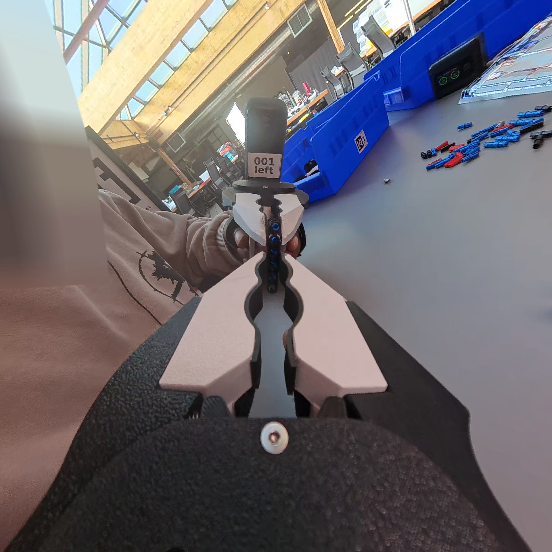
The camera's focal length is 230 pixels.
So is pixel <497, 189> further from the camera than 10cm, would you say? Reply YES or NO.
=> YES.
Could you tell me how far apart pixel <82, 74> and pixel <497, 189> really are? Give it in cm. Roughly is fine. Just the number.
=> 717
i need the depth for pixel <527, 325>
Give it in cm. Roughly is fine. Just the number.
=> 12
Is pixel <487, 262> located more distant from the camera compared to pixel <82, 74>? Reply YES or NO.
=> NO.
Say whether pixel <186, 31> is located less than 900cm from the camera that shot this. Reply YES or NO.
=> YES.
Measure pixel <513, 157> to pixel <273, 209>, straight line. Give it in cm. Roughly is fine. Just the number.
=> 23
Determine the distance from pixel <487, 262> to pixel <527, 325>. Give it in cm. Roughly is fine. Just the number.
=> 5
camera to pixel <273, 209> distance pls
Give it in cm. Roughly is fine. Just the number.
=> 23
